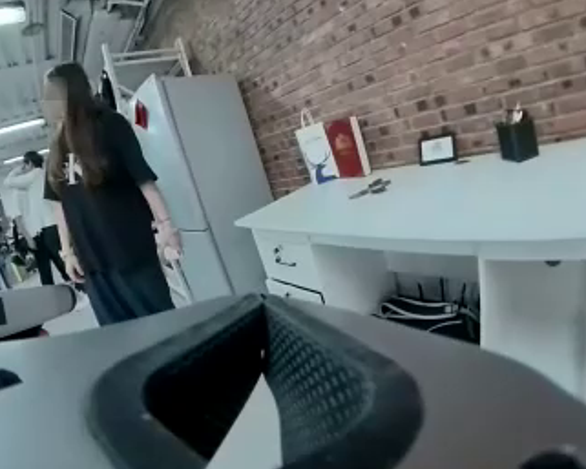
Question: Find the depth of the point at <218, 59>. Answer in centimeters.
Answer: 155.2 centimeters

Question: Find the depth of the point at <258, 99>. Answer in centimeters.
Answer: 149.1 centimeters

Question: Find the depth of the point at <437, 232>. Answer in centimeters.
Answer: 55.0 centimeters

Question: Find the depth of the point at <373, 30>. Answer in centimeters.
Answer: 89.5 centimeters

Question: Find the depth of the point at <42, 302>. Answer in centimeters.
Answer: 17.3 centimeters

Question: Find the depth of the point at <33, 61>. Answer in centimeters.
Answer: 196.7 centimeters

